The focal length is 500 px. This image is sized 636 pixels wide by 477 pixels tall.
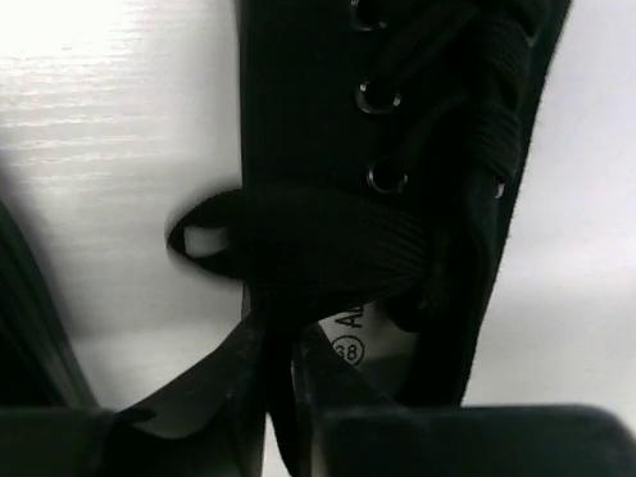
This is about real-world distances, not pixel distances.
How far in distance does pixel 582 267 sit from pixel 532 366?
1.88 inches

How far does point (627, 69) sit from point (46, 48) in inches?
7.33

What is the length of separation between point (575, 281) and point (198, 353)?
0.502 ft

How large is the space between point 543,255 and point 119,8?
0.556 feet

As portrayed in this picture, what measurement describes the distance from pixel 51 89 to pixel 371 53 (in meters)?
0.090

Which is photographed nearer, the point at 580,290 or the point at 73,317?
the point at 73,317

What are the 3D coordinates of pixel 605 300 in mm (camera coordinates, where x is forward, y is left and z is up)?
(214, -122, -26)

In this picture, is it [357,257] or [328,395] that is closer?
[328,395]

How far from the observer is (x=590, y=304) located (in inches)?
8.37

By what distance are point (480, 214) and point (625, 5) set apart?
10.3cm

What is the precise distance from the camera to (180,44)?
0.474ft

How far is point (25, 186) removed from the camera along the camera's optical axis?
147 millimetres

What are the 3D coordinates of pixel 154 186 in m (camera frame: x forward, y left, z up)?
(0.156, 0.051, 0.016)

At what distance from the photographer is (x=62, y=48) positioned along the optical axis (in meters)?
0.138

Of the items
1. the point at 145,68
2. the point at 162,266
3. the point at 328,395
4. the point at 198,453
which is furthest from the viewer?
the point at 162,266

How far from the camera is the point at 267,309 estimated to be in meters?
0.130

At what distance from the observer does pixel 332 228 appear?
12.5 centimetres

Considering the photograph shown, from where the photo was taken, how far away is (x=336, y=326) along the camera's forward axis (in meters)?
0.181

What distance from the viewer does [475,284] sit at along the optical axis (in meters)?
0.133

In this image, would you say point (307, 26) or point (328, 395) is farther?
point (307, 26)

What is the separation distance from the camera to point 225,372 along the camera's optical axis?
93 mm

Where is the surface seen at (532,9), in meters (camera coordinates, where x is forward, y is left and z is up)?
(0.125, -0.052, 0.055)

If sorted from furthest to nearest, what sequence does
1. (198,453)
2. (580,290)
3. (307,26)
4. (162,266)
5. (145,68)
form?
(580,290), (162,266), (145,68), (307,26), (198,453)
